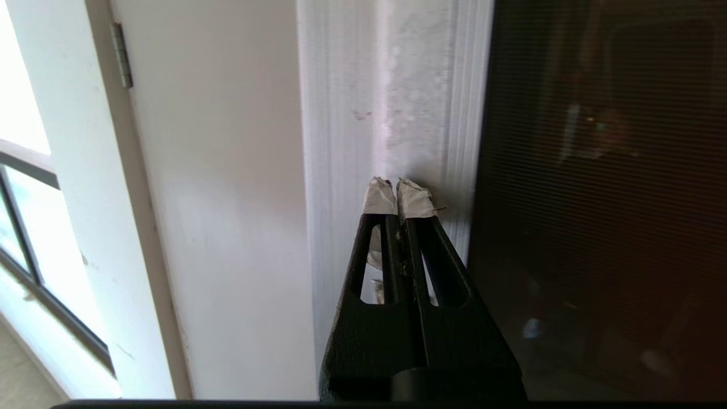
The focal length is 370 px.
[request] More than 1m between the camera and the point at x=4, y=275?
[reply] yes
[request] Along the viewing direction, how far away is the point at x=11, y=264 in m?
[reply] 1.79m
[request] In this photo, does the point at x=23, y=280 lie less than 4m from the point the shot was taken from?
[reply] yes
